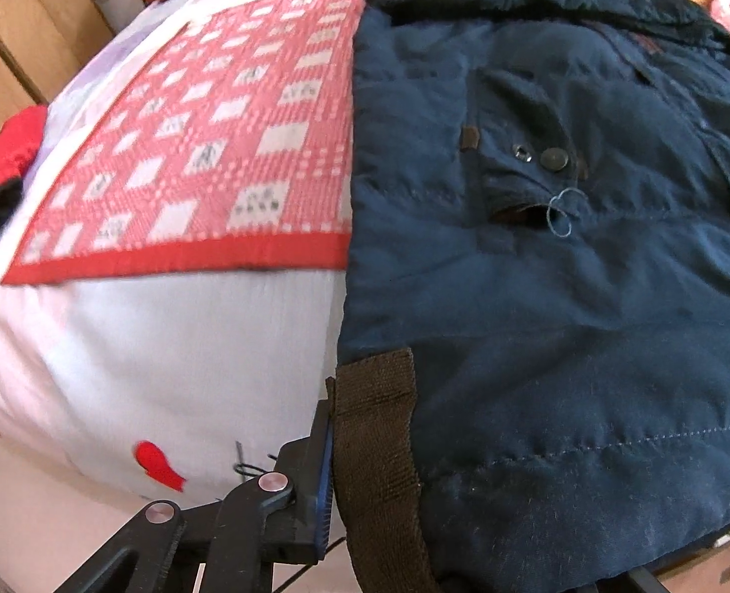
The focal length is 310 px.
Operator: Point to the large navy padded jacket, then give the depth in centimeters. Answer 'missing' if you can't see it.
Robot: (581, 291), 12.7 centimeters
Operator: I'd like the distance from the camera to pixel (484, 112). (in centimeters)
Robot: 16.8 centimeters, roughly.
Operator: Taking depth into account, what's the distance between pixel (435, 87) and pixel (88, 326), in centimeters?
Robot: Approximately 30.2 centimeters.
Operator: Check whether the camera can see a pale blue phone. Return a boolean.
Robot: false
